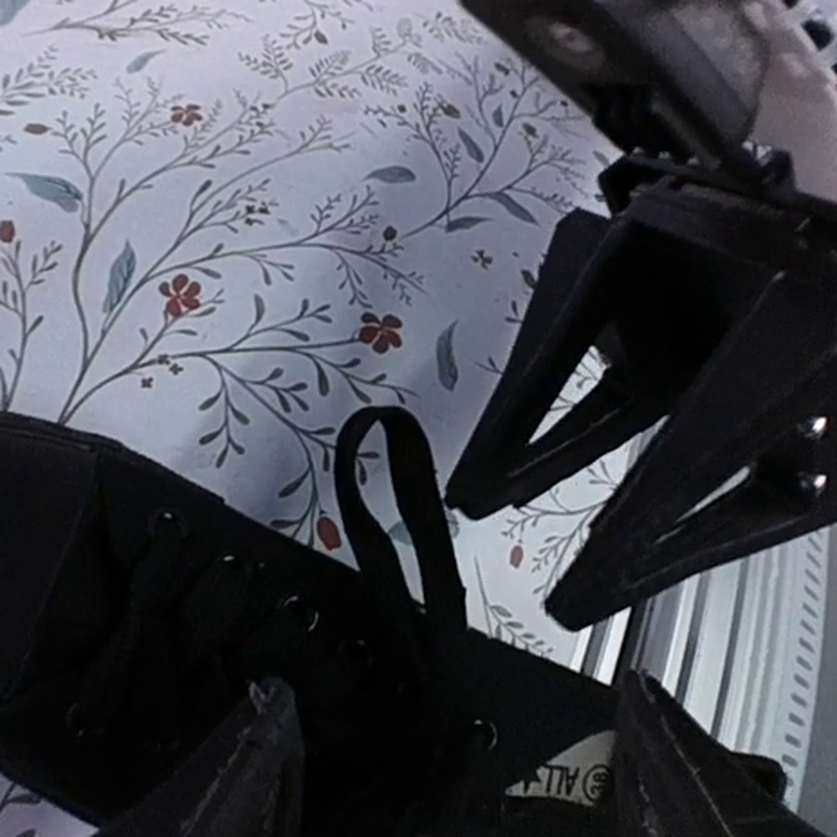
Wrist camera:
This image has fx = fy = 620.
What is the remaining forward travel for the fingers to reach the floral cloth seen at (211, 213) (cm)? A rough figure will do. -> around 15 centimeters
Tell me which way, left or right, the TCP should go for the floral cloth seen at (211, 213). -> left
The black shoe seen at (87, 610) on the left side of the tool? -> yes
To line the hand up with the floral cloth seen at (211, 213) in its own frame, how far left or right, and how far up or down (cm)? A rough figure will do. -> left 9 centimeters, up 6 centimeters
